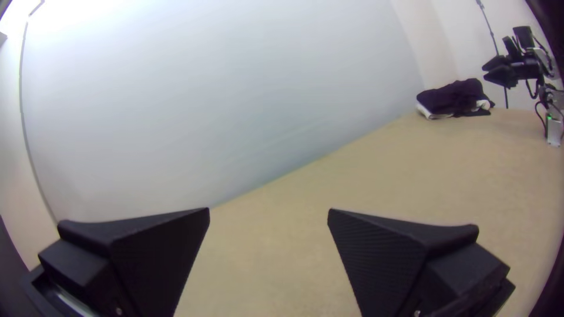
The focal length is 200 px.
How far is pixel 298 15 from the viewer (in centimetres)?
58.2

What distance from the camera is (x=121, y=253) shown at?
4.2cm

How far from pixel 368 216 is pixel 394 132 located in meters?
0.597

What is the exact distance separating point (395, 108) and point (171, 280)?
102.2 cm

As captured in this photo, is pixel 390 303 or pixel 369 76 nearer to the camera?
pixel 390 303

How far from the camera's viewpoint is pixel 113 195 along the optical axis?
479mm

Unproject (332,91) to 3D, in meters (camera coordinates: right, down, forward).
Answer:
(0.232, -0.255, 0.669)

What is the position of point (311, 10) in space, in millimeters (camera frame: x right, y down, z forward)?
(163, -572, 594)

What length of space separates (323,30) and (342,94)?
26.2 cm

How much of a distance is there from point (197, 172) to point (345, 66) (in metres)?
0.650

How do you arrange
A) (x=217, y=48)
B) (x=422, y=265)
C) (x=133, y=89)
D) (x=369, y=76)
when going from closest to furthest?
(x=422, y=265) < (x=133, y=89) < (x=217, y=48) < (x=369, y=76)

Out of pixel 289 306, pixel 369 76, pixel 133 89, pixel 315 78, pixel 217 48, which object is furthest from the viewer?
pixel 369 76

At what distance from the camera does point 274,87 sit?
1.965ft

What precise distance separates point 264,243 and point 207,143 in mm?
353

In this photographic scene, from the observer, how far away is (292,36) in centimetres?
59.0

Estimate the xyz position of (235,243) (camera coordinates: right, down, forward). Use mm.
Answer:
(-56, 141, 331)

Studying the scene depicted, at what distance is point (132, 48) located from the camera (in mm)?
437

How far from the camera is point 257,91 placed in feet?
1.916

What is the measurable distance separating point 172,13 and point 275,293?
2.421ft

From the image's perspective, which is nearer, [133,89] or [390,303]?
[390,303]

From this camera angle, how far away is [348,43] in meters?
0.665

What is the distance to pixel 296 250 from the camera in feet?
0.878

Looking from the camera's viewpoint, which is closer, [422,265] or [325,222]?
[422,265]
